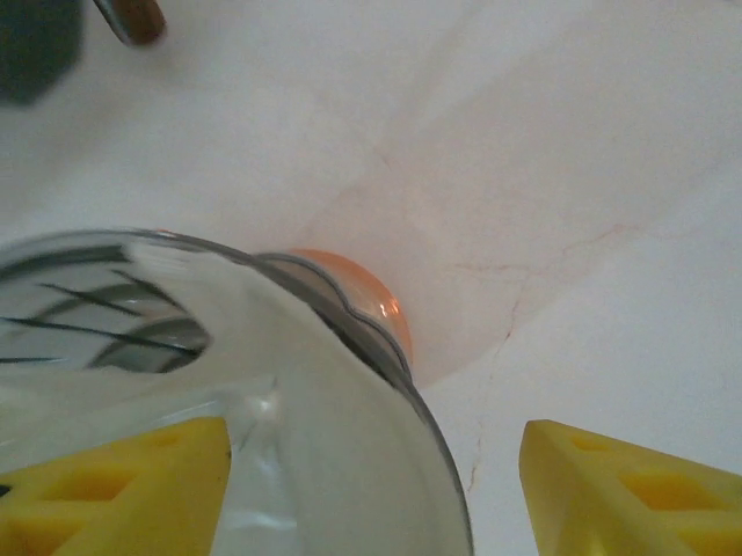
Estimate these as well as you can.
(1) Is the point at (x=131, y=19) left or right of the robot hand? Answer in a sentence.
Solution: For alignment with the point at (x=131, y=19), the direction of travel is left.
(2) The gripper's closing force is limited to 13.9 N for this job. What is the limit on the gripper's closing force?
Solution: 13.9 N
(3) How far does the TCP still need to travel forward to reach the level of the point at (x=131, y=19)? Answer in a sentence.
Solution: The gripper's remaining advance to be level with the point at (x=131, y=19) is 14.0 cm.
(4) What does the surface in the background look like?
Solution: It is a pale, whitish surface with thin reddish-brown veins or cracks.
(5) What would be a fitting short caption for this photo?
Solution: Gripper view of a clear container
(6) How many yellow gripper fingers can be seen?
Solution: Two yellow gripper fingers can be seen.
